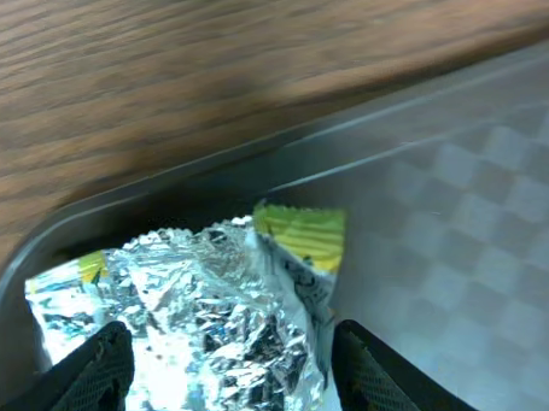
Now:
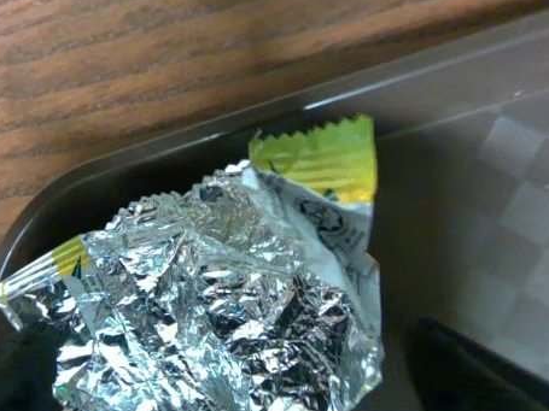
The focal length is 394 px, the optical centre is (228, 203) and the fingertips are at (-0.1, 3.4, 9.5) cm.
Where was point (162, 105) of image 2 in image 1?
[133, 154]
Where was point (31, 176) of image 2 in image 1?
[20, 216]
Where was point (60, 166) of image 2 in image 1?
[47, 207]
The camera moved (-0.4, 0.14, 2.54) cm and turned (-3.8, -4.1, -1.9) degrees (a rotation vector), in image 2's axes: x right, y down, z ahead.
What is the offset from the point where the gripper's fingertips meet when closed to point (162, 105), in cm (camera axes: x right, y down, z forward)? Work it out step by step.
Match in image 1: (133, 154)
Lens distortion: small
Corrected for the turn = (133, 154) rotated by (3.8, 4.1, 1.9) degrees = (164, 125)
Shift in y = 125 - 105 = 20 px
Pixels from centre = 125 - 203 = -78 px
Depth = (focal length * move down - pixels from centre * move ahead) / shift = (394 * 0.14 - (-78) * 2.54) / 20 = (55.16 - (-198.12)) / 20 = 253.28 / 20 = 12.7 cm
Right of the camera = (x - centre x) * depth / focal length = (162 - 228) * 12.7 / 394 = -2.1 cm
Down from the camera = (y - centre y) * depth / focal length = (105 - 203) * 12.7 / 394 = -3.2 cm
From the fingertips = (right, down, depth) - fingertips = (-2.1, -3.2, 12.7) - (-0.1, 3.4, 9.5) = (-2.0, -6.6, 3.2) cm
Is that point where the fingertips would close? no
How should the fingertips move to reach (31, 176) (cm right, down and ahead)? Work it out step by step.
Match in image 1: (20, 216)
Lens distortion: small
Corrected for the turn = (20, 216) rotated by (3.8, 4.1, 1.9) degrees = (55, 184)
Shift in x = 55 - 31 = 24 px
Pixels from centre = 55 - 228 = -173 px
Depth = (focal length * move right - pixels from centre * move ahead) / shift = (394 * (-0.4) - (-173) * 2.54) / 24 = (-157.6 - (-439.42)) / 24 = 281.82 / 24 = 11.7 cm
Right of the camera = (x - centre x) * depth / focal length = (31 - 228) * 11.7 / 394 = -5.8 cm
Down from the camera = (y - centre y) * depth / focal length = (176 - 203) * 11.7 / 394 = -0.8 cm
From the fingertips = (right, down, depth) - fingertips = (-5.8, -0.8, 11.7) - (-0.1, 3.4, 9.5) = (-5.7, -4.2, 2.2) cm
Is that point where the fingertips would close? no
